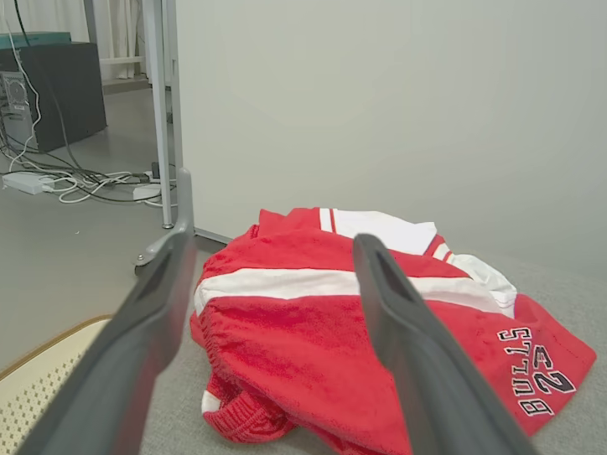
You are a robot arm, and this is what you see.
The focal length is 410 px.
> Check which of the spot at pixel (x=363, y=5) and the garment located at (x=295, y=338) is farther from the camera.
spot at pixel (x=363, y=5)
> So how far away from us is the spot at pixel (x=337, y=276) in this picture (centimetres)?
30.6
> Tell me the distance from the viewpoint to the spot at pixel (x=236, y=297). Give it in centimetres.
28.0
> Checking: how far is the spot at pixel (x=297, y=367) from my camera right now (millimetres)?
253
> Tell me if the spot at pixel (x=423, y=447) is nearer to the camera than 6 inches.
yes
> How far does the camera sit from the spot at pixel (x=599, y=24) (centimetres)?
60.2
